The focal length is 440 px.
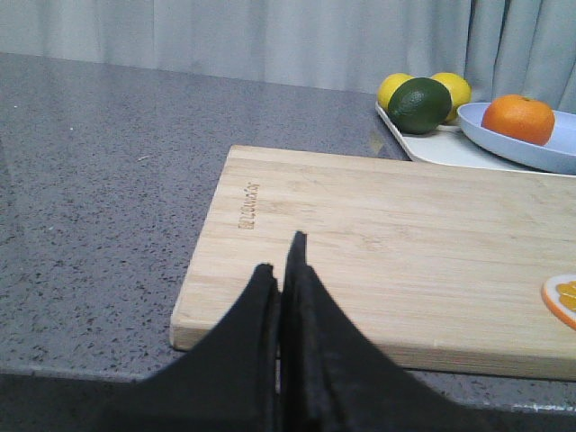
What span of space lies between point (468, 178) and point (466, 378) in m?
0.229

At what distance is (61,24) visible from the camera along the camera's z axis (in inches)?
28.88

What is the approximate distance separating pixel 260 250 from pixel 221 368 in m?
0.185

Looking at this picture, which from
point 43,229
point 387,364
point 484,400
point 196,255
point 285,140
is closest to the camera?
point 387,364

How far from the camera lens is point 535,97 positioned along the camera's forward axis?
2.522 feet

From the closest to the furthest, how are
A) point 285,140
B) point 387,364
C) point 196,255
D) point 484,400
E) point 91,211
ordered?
point 387,364, point 484,400, point 196,255, point 91,211, point 285,140

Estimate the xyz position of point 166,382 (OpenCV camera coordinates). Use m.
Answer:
(-0.018, 0.027, 0.064)

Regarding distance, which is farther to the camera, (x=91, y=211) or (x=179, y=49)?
(x=179, y=49)

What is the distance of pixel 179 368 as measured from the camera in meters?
0.068

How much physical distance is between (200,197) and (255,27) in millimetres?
484

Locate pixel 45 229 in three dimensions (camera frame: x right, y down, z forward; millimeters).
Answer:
(-153, 21, 280)

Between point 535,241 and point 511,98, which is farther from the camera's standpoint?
point 511,98

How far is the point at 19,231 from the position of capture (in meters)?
0.275

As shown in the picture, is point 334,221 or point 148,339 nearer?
point 148,339

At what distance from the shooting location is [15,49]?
75.2 cm

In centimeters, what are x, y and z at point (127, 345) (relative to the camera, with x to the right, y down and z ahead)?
(-7.3, 6.7, 20.1)

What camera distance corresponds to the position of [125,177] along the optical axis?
361mm

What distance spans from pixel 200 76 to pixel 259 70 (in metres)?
0.103

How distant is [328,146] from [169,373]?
432mm

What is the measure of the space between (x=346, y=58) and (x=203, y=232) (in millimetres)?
574

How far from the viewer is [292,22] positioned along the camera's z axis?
2.406ft

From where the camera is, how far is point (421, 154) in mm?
487

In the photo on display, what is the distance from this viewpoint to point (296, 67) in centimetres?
76.2
